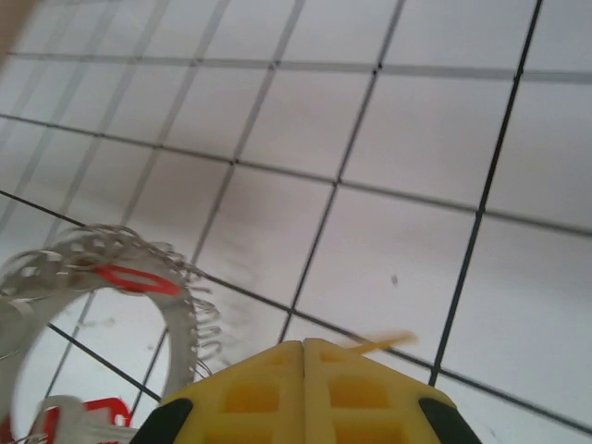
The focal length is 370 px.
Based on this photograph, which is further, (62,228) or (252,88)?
(62,228)

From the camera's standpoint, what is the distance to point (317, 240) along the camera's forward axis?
10.51 inches

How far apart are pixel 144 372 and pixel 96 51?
409 mm

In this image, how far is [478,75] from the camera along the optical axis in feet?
0.837

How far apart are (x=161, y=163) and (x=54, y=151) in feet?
0.600

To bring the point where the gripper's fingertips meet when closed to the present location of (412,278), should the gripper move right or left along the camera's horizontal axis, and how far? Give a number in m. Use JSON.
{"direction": "right", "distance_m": 0.072}

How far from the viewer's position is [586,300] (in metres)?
0.194

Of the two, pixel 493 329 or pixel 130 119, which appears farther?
pixel 130 119

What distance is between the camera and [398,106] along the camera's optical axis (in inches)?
10.74

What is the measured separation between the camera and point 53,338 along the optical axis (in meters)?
0.345

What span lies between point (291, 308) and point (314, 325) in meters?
0.020

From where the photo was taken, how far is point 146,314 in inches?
12.19

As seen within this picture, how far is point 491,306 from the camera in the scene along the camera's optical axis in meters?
0.211

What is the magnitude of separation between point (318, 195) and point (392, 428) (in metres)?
0.227

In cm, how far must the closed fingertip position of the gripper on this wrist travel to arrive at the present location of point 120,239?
12.1

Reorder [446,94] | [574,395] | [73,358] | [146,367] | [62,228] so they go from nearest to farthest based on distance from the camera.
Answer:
[574,395] < [446,94] < [146,367] < [73,358] < [62,228]

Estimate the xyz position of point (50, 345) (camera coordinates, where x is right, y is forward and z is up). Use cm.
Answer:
(-23.3, 34.4, -11.4)

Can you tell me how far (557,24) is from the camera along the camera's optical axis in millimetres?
244

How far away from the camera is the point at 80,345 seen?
12.93 inches

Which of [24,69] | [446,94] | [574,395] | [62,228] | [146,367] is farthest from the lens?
[24,69]

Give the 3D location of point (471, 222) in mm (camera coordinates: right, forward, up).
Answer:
(110, 229, 2)

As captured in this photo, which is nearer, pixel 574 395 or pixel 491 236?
pixel 574 395

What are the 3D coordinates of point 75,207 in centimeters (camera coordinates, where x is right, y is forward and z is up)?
(-23.8, 39.1, 2.0)

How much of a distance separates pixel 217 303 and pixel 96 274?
0.437 ft

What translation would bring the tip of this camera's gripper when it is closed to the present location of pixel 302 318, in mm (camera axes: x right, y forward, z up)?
(3, 161, -30)

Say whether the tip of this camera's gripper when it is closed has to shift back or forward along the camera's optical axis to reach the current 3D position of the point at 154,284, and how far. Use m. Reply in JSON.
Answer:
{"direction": "forward", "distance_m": 0.087}

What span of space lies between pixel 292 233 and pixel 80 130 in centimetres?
32.1
